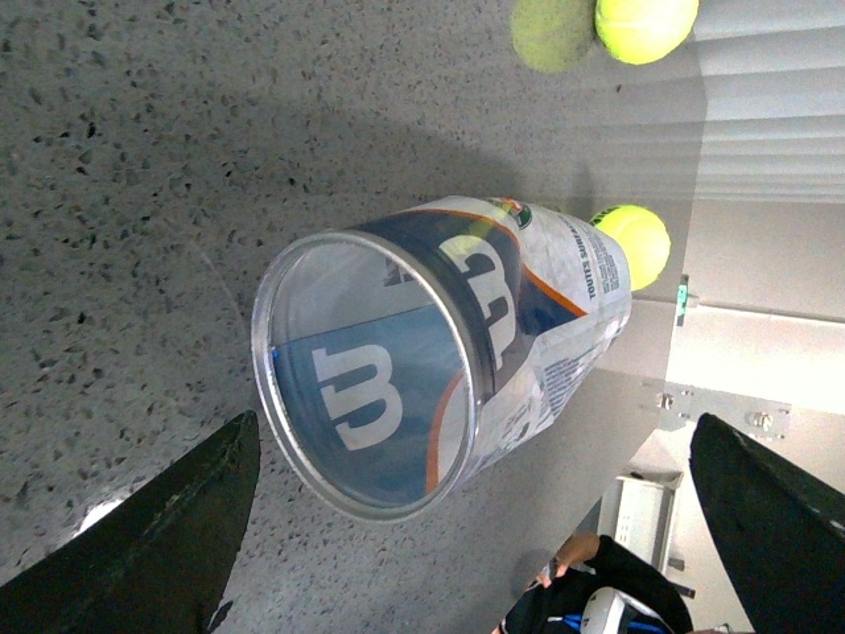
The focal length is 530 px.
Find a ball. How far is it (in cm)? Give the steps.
Position in the image: (631, 225)
Endpoints: (617, 206), (658, 273)
Size in the image = √((658 - 617)² + (273 - 206)²) = 79 px
Actual size ≈ 6.0 cm
Depth = focal length × actual size / size in the image = 530 × 6.0 / 79 = 40.3 cm
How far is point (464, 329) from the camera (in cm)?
12.1
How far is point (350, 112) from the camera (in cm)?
17.4
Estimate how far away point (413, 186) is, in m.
0.213
